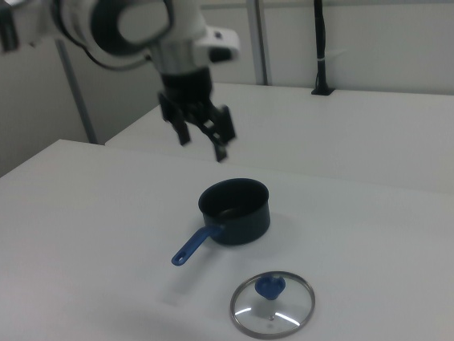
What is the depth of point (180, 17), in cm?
65.3
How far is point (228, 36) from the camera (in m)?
0.708
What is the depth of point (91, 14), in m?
0.574
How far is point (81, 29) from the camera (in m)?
0.598
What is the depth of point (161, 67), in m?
0.701
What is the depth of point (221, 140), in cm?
76.1
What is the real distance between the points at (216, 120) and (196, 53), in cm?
10.5
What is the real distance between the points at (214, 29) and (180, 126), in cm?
18.7
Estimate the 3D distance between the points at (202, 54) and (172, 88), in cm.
7.4
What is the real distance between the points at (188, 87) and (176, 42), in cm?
7.2
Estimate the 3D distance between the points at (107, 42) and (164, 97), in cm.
21.7
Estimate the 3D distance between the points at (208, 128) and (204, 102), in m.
0.046
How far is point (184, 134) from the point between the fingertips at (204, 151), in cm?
4.8
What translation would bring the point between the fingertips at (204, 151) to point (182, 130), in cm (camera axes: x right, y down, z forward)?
-3.8, -3.6, 0.3
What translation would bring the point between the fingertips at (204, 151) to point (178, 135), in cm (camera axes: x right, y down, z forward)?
-4.5, -2.8, 0.4
